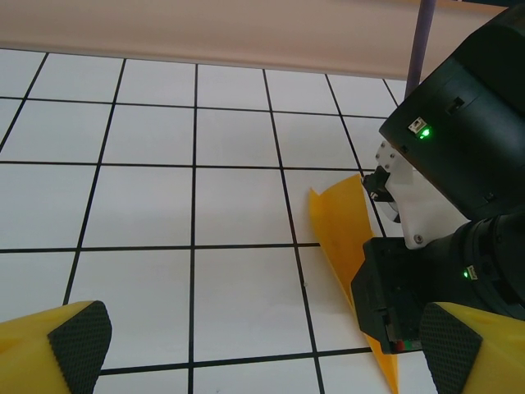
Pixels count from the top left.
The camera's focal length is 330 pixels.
**Question:** Tell me the along-axis distance from the gripper's tips to the paper plane at (340, 222). Give it in mm. Format: JSON
**Answer:** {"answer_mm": 218}

**Question:** is the gripper right of the paper plane at (340, 222)
Format: JSON
**Answer:** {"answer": false}

